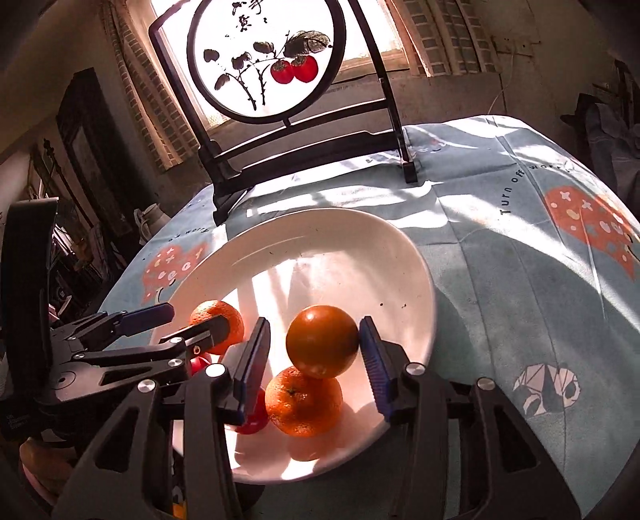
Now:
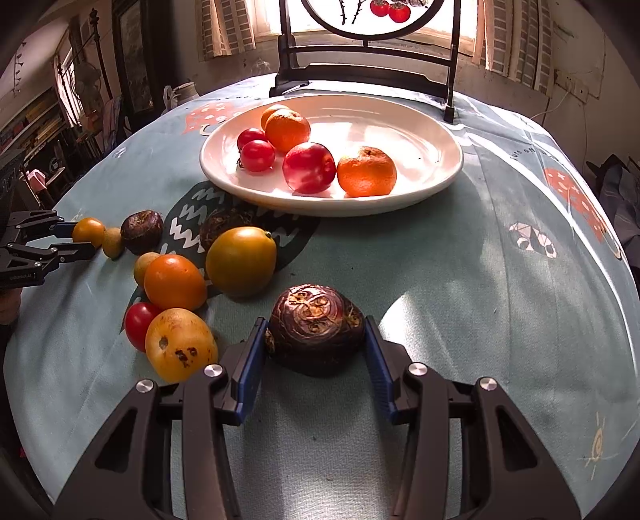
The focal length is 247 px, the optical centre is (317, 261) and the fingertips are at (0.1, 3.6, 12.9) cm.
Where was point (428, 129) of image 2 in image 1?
[386, 243]
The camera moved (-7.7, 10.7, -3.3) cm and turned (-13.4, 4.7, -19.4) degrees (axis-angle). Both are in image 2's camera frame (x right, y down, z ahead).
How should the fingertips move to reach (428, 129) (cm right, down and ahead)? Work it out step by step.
Match in image 1: (386, 243)
Lens distortion: too large to triangulate
Depth ≈ 23.5 cm
Right of the camera ≈ 12.9 cm
Down from the camera ≈ -15.2 cm
Offset = (right, down, depth) − fingertips = (12.9, -15.2, 23.5) − (0.1, 3.6, 12.9) = (12.8, -18.8, 10.6) cm
Would the fingertips close on that exact spot? no
